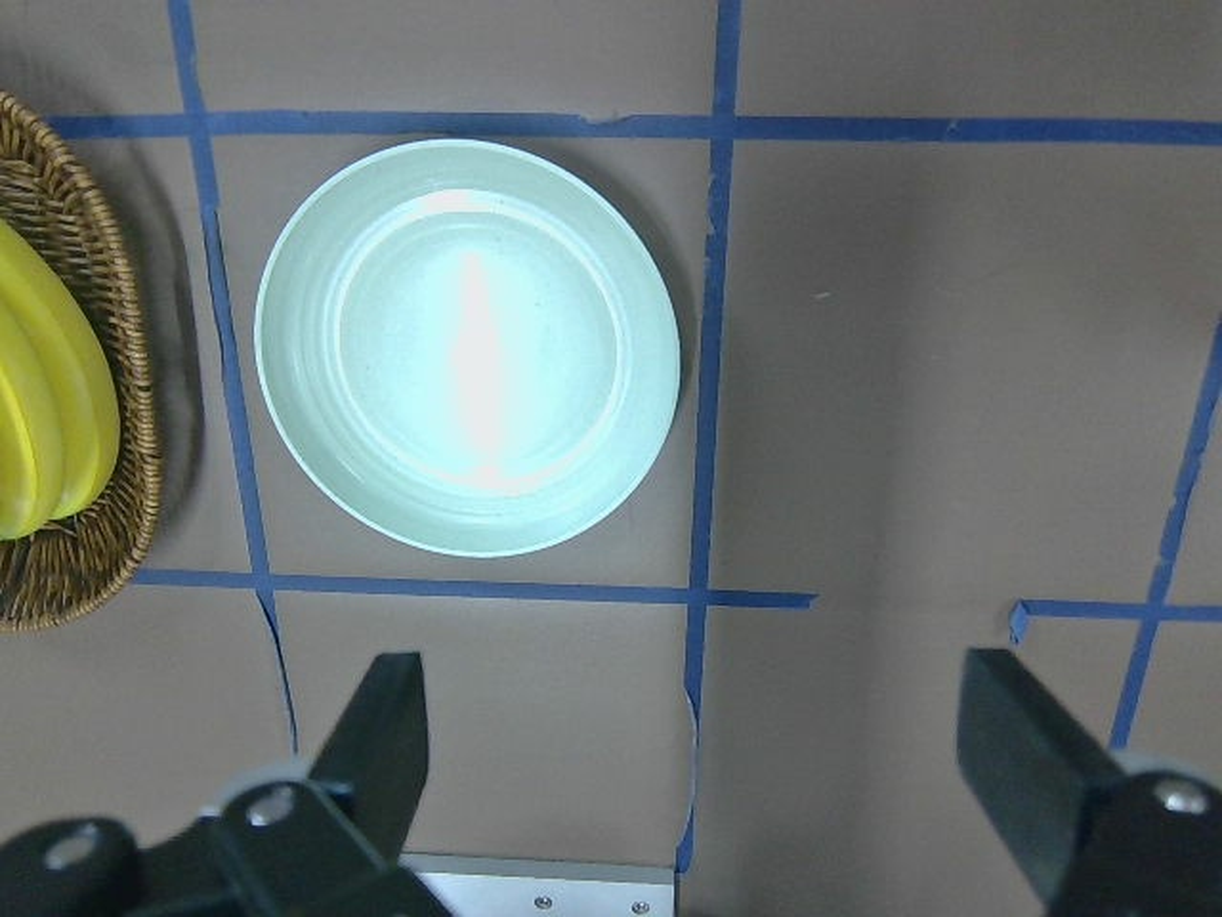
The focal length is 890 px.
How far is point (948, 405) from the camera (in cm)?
43.3
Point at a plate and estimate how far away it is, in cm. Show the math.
Location: (468, 339)
Endpoints: (256, 347), (678, 347)
Span in the image = 678 - 256 = 422 px
Physical span ≈ 19.7 cm
Depth = focal length * physical span / span in the image = 890 * 19.7 / 422 = 41.5 cm
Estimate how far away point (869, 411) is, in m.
0.436
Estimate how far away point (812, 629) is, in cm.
48.1
